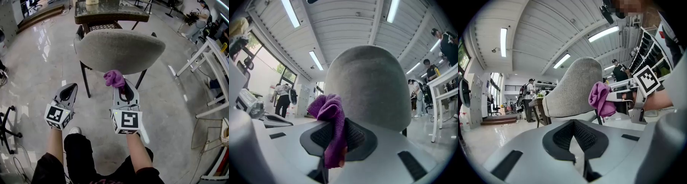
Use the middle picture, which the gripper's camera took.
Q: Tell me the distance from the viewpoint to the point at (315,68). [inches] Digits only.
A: 126.8
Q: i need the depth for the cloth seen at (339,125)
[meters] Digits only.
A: 0.088
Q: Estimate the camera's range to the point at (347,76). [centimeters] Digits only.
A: 16.6
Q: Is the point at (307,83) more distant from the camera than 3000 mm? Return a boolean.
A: True
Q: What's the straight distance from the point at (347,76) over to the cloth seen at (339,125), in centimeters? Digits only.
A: 12.9
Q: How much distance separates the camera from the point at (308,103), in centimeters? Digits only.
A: 355.3
